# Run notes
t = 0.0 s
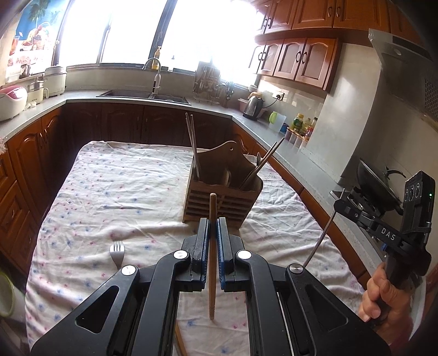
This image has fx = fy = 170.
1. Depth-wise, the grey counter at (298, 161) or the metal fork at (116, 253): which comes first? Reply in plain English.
Pretty sure it's the metal fork.
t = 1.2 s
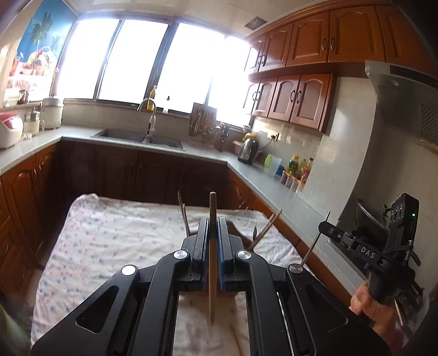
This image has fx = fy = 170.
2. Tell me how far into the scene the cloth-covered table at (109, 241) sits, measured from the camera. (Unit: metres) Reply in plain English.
Approximately 0.384 m.
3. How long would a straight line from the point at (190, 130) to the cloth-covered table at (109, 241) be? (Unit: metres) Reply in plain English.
Roughly 1.363 m in a straight line.
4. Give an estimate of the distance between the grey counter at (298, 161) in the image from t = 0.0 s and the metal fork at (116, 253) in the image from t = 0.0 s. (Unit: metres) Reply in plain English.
approx 0.895 m
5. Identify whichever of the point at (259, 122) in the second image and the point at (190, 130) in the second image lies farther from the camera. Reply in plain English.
My answer is the point at (259, 122) in the second image.
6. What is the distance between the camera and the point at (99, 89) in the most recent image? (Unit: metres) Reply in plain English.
I'd say 1.412 m.
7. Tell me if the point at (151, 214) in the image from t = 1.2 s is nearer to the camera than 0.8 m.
yes
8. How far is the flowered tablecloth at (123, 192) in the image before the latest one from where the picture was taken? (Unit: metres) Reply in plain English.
Maybe 0.388 m.
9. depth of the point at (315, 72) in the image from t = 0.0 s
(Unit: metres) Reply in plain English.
Depth: 0.794 m.
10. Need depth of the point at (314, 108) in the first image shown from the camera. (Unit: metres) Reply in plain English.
It's roughly 1.120 m from the lens.
